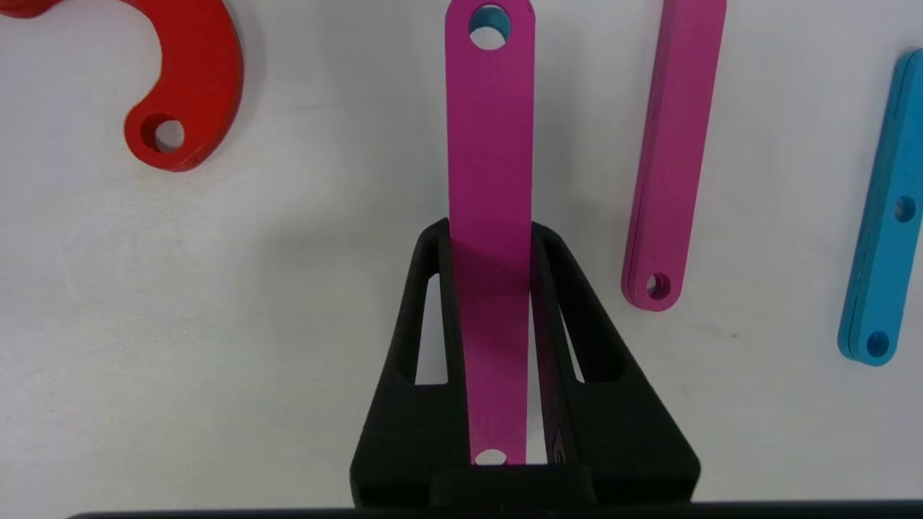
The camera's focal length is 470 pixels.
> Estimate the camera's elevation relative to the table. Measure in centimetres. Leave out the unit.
14.0
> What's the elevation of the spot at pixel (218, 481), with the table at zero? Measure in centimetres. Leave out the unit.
0.0
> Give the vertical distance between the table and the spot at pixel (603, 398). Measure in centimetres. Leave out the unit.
7.1
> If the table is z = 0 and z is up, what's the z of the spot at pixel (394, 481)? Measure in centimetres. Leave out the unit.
7.6
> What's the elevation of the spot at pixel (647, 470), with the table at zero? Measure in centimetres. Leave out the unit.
8.3
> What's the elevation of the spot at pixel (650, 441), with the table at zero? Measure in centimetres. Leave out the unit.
7.9
